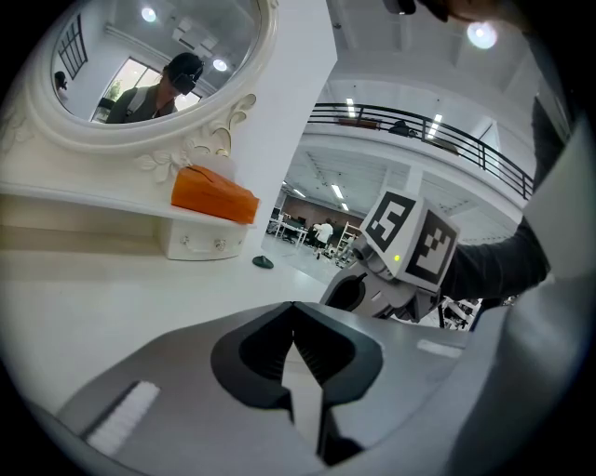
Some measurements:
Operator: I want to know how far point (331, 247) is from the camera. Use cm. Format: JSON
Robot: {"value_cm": 456.4}
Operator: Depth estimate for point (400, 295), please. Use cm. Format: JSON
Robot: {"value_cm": 10.3}
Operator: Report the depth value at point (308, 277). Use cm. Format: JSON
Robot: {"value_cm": 37.6}
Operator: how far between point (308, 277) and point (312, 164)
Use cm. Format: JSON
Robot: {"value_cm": 366.8}
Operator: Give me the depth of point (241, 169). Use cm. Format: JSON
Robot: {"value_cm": 38.4}
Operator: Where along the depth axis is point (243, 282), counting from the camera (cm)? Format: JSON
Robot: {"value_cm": 24.0}
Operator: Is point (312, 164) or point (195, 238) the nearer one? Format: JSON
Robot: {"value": "point (195, 238)"}
